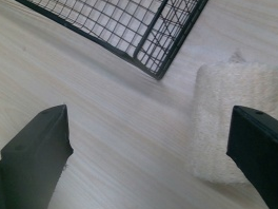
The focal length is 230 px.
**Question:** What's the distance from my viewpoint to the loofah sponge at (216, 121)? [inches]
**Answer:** approx. 5.9 in

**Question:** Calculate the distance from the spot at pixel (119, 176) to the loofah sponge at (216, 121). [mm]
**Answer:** approx. 119 mm

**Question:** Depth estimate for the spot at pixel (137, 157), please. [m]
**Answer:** approx. 0.221 m

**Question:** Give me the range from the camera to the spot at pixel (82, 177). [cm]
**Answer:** approx. 23.9 cm

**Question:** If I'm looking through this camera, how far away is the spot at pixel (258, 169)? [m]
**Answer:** approx. 0.082 m

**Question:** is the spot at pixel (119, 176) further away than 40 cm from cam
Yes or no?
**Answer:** no

